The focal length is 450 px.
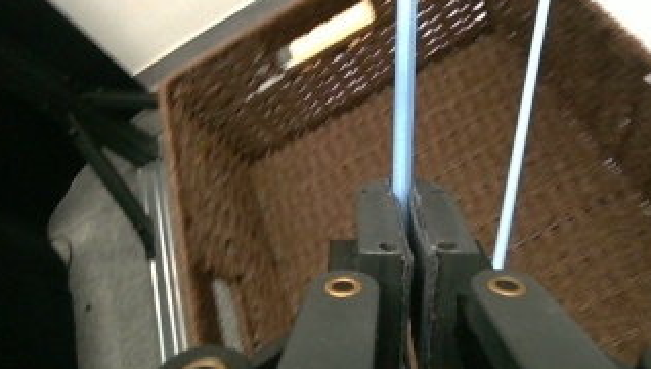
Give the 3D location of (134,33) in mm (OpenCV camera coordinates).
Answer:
(-576, -455, 1385)

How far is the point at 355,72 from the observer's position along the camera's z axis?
37.7cm

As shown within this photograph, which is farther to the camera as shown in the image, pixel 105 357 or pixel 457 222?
pixel 105 357

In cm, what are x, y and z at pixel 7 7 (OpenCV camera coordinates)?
(-69.6, -38.9, 102.3)

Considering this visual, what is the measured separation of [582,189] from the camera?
29.5 centimetres

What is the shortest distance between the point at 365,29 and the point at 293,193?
149 millimetres

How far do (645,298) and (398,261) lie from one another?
0.26 m

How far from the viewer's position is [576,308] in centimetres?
26.6

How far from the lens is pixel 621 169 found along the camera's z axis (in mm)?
285

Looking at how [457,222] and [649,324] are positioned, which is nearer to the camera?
[457,222]

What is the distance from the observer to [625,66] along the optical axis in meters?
0.22

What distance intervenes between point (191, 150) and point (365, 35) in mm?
160

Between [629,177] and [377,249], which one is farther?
[629,177]

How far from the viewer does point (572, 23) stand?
0.25 metres

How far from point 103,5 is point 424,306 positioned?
1466 millimetres

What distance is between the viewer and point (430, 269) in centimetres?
7.8

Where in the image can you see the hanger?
[406, 68]

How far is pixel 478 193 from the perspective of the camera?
325mm
